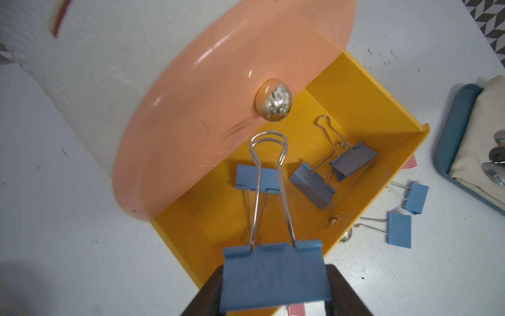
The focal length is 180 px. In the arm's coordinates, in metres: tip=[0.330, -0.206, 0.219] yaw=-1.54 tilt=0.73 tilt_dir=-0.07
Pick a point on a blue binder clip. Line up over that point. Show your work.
Blue binder clip: at (273, 275)
Where the gripper would land: (268, 269)
Error right in the picture: about 0.002 m
Error up in the picture: about -0.001 m
Picture right, in the arm's axes = (cos(yaw), sin(yaw)) = (cos(-1.54), sin(-1.54)) = (0.031, -1.000)
Picture up, in the arm's axes = (-sin(yaw), cos(yaw)) = (1.000, 0.031)
Move = error right * picture right + error up * picture up = 0.002 * (0.031, -1.000) + (-0.001) * (1.000, 0.031) = (-0.001, -0.002) m
New position = tip + move = (0.330, -0.206) + (-0.001, -0.002) = (0.329, -0.208) m
Length of the move = sqrt((-0.001)^2 + (-0.002)^2) = 0.002 m
Already lined up (within 0.02 m)? 0.002 < 0.02, so yes
